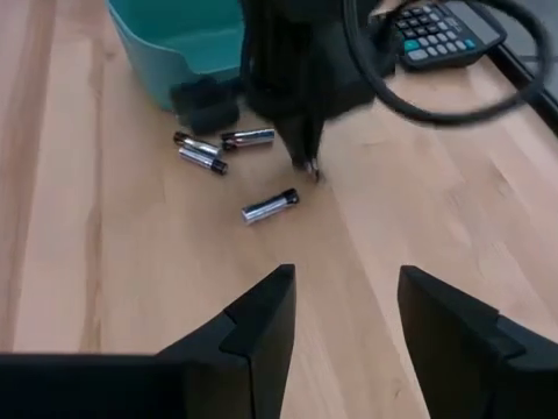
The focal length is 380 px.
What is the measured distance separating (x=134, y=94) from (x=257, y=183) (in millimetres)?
159

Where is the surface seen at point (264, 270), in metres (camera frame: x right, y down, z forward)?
(-0.010, 0.046, 0.286)

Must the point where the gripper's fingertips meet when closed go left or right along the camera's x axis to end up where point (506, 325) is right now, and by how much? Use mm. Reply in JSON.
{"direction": "right", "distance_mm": 21}

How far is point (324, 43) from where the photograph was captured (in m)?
0.224

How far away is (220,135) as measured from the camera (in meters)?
0.360

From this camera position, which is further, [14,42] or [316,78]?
[14,42]

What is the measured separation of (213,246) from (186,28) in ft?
0.920

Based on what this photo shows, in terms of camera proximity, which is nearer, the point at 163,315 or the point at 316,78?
the point at 316,78

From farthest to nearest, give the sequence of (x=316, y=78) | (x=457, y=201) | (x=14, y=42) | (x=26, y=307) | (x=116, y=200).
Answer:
1. (x=14, y=42)
2. (x=457, y=201)
3. (x=116, y=200)
4. (x=26, y=307)
5. (x=316, y=78)

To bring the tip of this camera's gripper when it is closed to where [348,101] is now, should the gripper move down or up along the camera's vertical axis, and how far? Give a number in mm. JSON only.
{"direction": "up", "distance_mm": 85}

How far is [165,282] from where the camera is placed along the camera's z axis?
10.79 inches

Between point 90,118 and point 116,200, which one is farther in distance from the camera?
point 90,118

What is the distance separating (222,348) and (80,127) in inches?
13.67

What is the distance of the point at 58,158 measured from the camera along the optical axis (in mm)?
328

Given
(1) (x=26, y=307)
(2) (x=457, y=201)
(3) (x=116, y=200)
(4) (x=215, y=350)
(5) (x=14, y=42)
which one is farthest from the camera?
(5) (x=14, y=42)

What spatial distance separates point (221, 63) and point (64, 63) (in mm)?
155

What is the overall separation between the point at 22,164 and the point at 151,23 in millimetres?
203

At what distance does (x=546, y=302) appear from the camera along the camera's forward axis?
0.292 meters

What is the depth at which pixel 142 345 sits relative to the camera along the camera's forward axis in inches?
9.80

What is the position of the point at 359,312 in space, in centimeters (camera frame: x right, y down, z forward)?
(6.0, 7.6, 27.3)

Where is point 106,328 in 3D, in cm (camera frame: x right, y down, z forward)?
(-11.1, 7.7, 25.3)

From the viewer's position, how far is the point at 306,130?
0.309 meters

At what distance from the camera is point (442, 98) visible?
0.438 m

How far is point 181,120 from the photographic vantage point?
25.6 cm

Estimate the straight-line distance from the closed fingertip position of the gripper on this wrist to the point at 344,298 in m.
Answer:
0.180

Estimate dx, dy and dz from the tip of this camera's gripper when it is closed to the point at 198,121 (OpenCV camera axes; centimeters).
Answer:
(-7.2, -7.6, 14.2)
